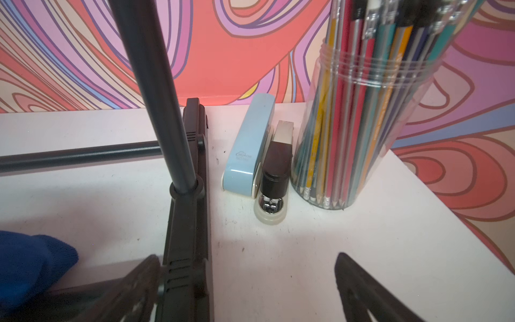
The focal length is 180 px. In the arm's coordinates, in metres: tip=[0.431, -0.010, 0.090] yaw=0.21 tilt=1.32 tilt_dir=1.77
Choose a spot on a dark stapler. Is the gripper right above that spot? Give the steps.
Dark stapler: pixel (275, 167)
Going straight down, the gripper lands at: (246, 306)
Error right in the image ≈ 0.027 m
Error up in the image ≈ 0.096 m
Image right, in the arm's axes = (cos(yaw), sin(yaw)) = (cos(0.21), sin(0.21)) = (0.978, 0.208)
Image up, in the arm's axes = (-sin(yaw), cos(yaw)) = (-0.208, 0.978)
Move = error right × image right + error up × image up = 0.027 × (0.978, 0.208) + 0.096 × (-0.208, 0.978) = (0.006, 0.100) m
New position = tip + move = (0.431, -0.010) + (0.006, 0.100) = (0.437, 0.090) m
Length of the move = √(0.006² + 0.100²) = 0.100 m
Lined up (within 0.02 m)? 0.100 ≥ 0.02, so no
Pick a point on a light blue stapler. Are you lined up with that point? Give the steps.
Light blue stapler: pixel (248, 156)
Going straight down, the gripper lands at: (246, 306)
Error right in the image ≈ 0.000 m
Error up in the image ≈ 0.118 m
Image right, in the arm's axes = (cos(yaw), sin(yaw)) = (cos(0.21), sin(0.21)) = (0.978, 0.208)
Image up, in the arm's axes = (-sin(yaw), cos(yaw)) = (-0.208, 0.978)
Move = error right × image right + error up × image up = 0.000 × (0.978, 0.208) + 0.118 × (-0.208, 0.978) = (-0.025, 0.115) m
New position = tip + move = (0.431, -0.010) + (-0.025, 0.115) = (0.406, 0.105) m
Length of the move = √((-0.025)² + 0.115²) = 0.118 m
Lined up (within 0.02 m)? 0.118 ≥ 0.02, so no
